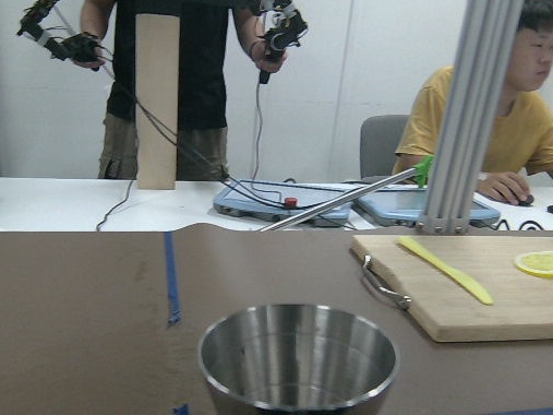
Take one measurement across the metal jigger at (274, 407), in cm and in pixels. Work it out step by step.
Real span ~ 5.8 cm
Edge pixels: (215, 407), (379, 407)
Apparent span = 379 - 215 = 164 px
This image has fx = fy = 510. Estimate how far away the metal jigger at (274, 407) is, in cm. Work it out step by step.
Depth = focal length * real span / apparent span = 510 * 5.8 / 164 = 18.0 cm
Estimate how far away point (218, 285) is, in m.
0.53
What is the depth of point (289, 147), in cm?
261.8
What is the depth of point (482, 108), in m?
0.67
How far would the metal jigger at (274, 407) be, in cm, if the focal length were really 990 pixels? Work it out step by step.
Depth = focal length * real span / apparent span = 990 * 5.8 / 164 = 35.0 cm
